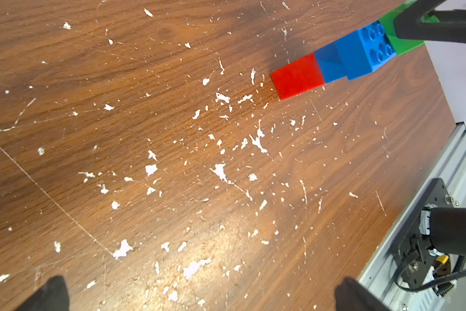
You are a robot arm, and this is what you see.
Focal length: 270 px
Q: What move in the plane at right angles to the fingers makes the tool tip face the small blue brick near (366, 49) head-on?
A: Right by 0.13 metres and up by 0.04 metres
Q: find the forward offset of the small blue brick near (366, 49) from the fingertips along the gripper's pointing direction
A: 0.14 metres
